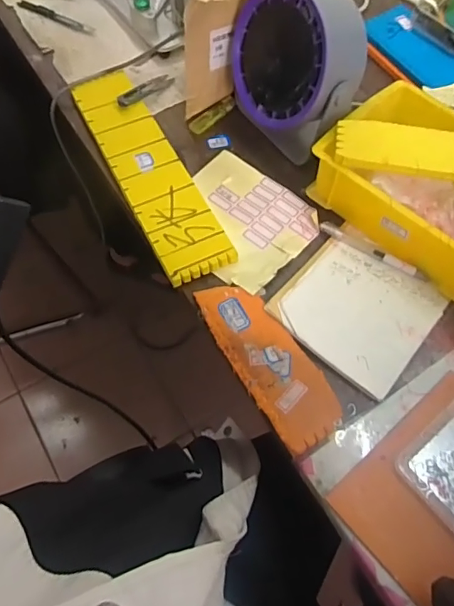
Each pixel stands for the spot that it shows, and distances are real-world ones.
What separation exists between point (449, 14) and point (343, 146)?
0.303m

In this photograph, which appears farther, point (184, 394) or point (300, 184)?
point (184, 394)

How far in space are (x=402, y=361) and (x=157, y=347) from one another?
798 mm

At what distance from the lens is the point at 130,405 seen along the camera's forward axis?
1.177 metres

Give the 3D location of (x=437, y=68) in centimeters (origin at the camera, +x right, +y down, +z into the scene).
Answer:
(28.9, -32.2, 66.2)

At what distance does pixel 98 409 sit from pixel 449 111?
0.975 meters

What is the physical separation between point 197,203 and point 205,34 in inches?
7.76

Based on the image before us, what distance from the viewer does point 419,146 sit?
0.518m

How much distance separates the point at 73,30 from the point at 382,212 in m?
0.548

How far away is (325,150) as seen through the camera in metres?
0.528

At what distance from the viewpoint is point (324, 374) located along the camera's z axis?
0.485 m

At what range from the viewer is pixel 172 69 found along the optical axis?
700mm

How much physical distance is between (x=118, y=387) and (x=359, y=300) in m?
0.815

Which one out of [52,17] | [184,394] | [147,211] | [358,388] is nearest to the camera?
[358,388]

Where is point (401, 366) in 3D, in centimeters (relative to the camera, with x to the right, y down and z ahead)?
(17.6, 6.4, 48.8)

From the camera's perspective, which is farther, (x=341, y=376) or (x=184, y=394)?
(x=184, y=394)

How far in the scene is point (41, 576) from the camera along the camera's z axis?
233 millimetres

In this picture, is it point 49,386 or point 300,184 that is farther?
point 49,386

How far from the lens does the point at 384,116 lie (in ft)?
1.885

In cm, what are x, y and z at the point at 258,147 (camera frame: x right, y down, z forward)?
(4.1, -20.5, 63.7)

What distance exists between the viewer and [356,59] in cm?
51.8

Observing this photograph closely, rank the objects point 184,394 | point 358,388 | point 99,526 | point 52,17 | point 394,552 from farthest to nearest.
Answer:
point 184,394 → point 52,17 → point 358,388 → point 394,552 → point 99,526

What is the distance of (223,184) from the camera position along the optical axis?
601mm
